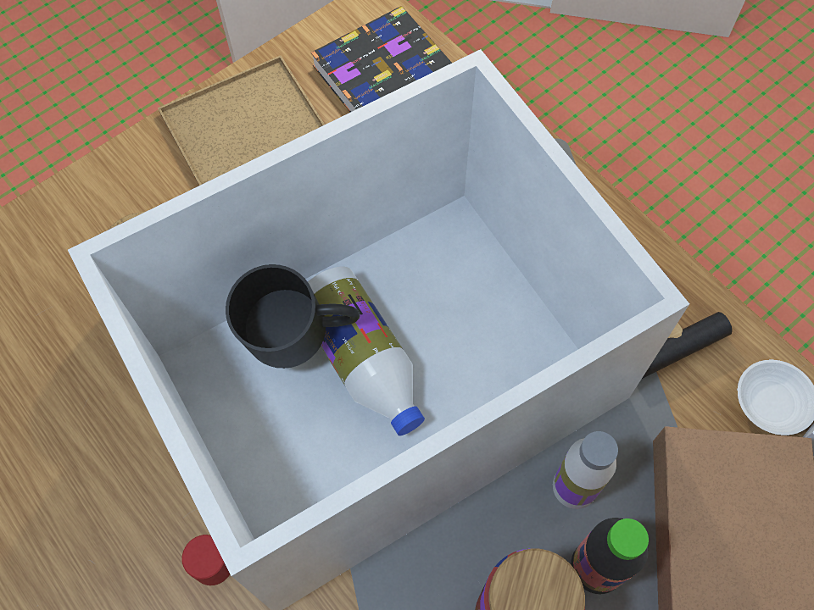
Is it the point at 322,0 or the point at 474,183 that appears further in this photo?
the point at 322,0

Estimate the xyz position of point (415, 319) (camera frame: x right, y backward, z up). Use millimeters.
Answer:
(9, -939, -16)

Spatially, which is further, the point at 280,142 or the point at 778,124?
the point at 778,124

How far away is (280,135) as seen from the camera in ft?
3.415

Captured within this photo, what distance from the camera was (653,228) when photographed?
0.991 m

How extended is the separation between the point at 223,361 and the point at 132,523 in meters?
0.179

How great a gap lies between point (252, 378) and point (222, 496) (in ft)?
0.662

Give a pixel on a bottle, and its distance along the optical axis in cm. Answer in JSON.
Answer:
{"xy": [367, 352], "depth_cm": 85.1}

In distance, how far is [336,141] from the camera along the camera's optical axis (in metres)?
0.786

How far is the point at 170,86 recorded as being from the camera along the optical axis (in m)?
1.830

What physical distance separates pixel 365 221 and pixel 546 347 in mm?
228

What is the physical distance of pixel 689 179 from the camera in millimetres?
1725

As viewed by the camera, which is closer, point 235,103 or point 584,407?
point 584,407

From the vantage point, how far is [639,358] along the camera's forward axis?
77.3cm

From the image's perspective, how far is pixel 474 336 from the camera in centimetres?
93.0

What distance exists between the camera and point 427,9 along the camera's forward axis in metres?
1.913

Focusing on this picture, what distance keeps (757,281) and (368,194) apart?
3.291 feet

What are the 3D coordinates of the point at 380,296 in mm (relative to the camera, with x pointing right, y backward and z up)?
(-28, -951, 9)
